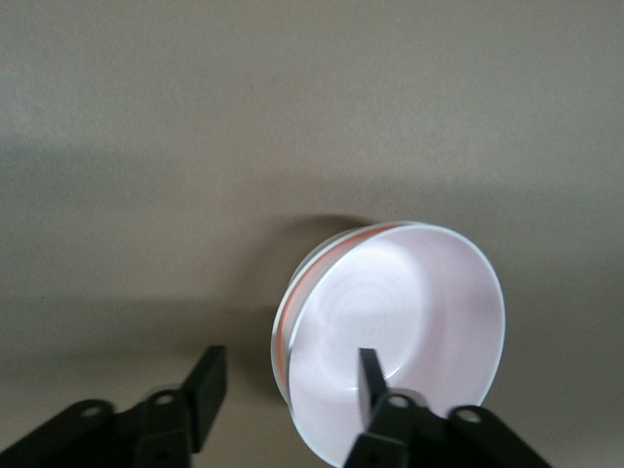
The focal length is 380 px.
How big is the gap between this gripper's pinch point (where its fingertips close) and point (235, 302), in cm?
6.2

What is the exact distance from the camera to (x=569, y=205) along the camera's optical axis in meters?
0.240

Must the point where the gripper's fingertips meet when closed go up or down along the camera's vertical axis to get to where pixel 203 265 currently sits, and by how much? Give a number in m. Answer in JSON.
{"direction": "up", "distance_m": 0.048}

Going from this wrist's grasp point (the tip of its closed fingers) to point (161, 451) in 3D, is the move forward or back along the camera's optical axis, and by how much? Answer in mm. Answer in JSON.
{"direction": "back", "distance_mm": 79}

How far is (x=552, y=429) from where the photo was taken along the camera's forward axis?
27.3 centimetres

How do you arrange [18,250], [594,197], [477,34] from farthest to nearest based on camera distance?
[594,197]
[477,34]
[18,250]

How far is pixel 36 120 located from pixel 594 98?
30.7 cm

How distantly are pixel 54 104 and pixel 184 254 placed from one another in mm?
92

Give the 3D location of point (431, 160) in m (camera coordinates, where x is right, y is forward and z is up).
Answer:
(0.067, 0.216, 0.045)

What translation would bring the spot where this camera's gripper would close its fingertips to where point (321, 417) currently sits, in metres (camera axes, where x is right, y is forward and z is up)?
(0.013, 0.027, -0.029)

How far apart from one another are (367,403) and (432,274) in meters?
0.101

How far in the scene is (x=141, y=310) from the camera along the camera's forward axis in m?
0.200

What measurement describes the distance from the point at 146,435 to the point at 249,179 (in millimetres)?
133

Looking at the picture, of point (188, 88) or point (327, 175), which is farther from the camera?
point (327, 175)

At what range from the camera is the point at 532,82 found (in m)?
0.219

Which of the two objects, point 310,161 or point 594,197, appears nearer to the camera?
point 310,161

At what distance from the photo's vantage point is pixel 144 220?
19.2 centimetres

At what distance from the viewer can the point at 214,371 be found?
144 millimetres

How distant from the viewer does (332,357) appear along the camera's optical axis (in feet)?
0.702

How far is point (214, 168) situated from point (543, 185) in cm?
19.8

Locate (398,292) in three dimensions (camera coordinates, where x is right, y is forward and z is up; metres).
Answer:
(0.048, 0.216, -0.031)

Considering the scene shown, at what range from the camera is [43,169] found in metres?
0.179

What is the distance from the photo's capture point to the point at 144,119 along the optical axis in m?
0.183

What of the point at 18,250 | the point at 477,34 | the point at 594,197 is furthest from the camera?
the point at 594,197

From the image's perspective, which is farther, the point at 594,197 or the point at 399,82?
the point at 594,197

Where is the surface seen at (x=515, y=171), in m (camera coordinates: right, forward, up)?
(0.122, 0.228, 0.041)

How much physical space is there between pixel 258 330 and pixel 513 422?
0.641 feet
